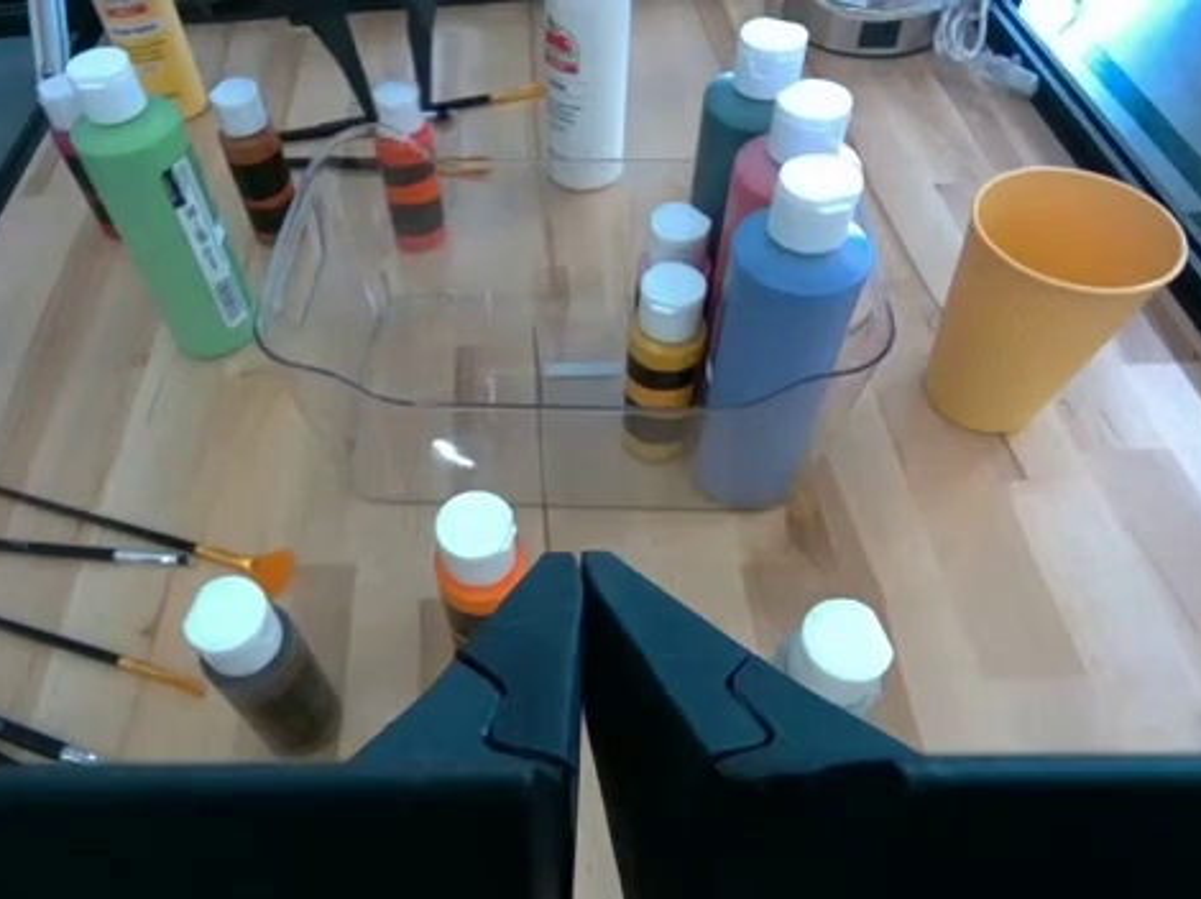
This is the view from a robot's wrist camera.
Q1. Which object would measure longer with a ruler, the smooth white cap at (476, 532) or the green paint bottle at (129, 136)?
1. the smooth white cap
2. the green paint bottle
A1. 2. the green paint bottle

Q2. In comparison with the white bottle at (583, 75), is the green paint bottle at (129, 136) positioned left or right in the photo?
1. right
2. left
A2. 2. left

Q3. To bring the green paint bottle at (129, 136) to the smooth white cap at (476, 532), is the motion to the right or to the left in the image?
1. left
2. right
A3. 2. right

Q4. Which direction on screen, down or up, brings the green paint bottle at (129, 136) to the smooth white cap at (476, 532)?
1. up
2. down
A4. 2. down

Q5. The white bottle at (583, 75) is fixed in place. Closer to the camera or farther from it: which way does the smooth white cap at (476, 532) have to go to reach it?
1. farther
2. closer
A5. 1. farther

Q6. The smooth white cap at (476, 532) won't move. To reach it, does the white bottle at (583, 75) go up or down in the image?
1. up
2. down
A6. 2. down

